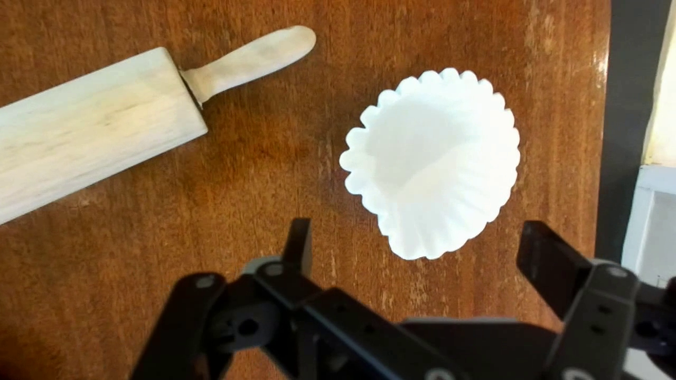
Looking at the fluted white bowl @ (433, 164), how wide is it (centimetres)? Probably around 14 centimetres.
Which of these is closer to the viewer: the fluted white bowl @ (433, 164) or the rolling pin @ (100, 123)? The rolling pin, it seems.
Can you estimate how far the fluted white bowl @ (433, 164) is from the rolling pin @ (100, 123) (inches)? 10 inches
